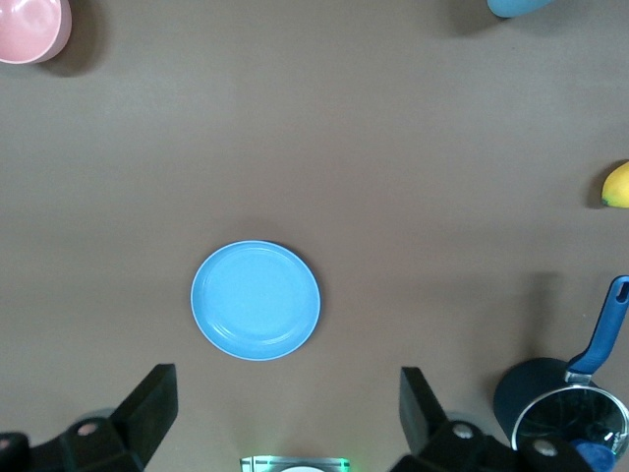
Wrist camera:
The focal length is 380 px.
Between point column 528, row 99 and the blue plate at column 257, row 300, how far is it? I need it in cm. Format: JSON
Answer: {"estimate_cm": 49.2}
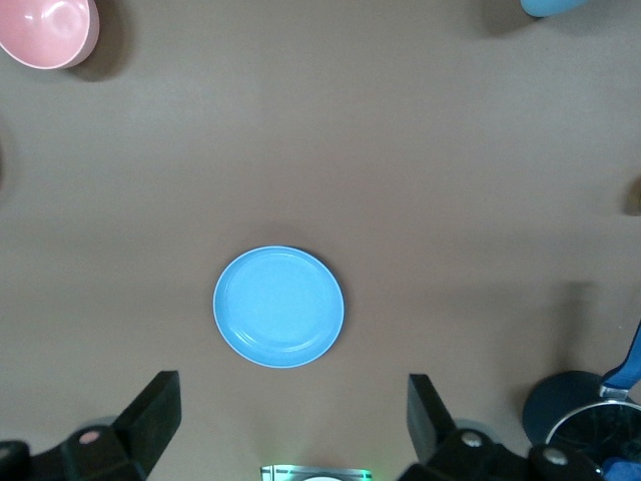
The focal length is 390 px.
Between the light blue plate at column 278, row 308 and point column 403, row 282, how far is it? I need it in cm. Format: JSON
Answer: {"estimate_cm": 19.6}
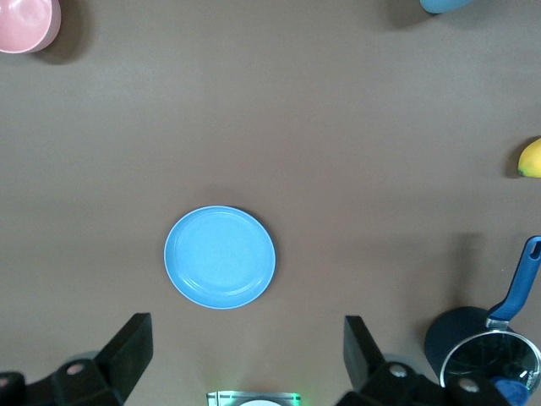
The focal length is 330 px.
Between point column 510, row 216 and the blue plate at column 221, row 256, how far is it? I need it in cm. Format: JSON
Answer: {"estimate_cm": 52.3}
